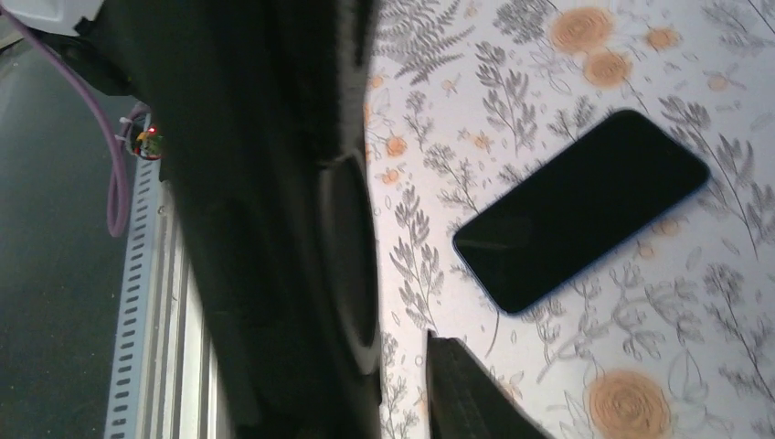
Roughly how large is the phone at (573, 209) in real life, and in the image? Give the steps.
True size ≈ 14.6 cm
Opposite edges: (477, 279), (672, 139)
Size in pixels = sqrt((672 - 477)^2 + (279 - 139)^2) = 240 px
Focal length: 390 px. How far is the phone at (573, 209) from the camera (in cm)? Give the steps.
Depth = focal length * true size / size in pixels = 390 * 14.6 / 240 = 23.7 cm
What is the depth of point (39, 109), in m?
0.604
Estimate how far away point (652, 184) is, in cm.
23.5
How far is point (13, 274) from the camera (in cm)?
48.5
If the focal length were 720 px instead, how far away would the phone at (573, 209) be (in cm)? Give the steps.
Depth = focal length * true size / size in pixels = 720 * 14.6 / 240 = 43.8 cm
